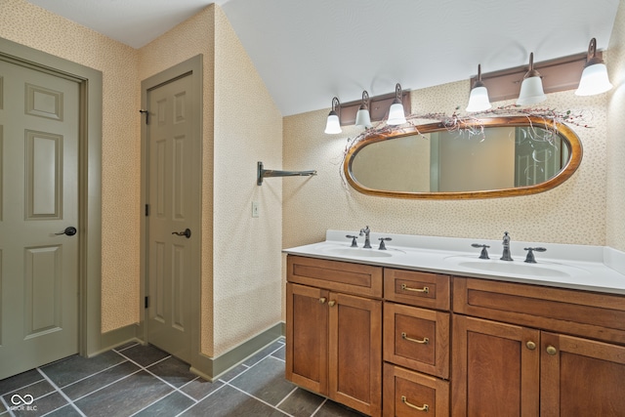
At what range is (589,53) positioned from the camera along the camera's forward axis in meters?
1.37

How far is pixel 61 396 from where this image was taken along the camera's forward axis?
65.4 inches

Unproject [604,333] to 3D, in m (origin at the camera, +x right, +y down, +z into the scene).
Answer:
(1.05, 0.45, 1.02)

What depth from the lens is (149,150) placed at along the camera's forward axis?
2330mm

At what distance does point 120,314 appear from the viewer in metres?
2.31

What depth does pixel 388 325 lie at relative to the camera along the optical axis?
4.65 ft

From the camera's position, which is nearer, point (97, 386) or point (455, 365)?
point (455, 365)

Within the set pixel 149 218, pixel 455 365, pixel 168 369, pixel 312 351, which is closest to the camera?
pixel 455 365

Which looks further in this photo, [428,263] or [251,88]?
[251,88]

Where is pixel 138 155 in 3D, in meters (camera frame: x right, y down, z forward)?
(-1.48, -0.45, 2.40)

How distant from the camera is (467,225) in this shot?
69.5 inches

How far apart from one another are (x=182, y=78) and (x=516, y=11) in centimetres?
210

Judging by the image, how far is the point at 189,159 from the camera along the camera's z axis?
6.68ft

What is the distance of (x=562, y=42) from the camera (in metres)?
1.46

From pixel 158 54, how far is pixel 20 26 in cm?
78

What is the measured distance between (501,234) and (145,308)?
2.66 metres

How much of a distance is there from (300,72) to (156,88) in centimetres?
118

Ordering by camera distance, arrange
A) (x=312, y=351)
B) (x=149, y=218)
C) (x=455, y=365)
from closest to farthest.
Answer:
(x=455, y=365), (x=312, y=351), (x=149, y=218)

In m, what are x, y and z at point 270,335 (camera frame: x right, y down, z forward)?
(-0.36, 1.07, 2.37)

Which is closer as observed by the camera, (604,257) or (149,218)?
(604,257)

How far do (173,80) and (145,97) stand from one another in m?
0.39

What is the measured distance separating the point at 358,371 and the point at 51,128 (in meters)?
2.56

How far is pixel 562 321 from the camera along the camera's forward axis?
108cm
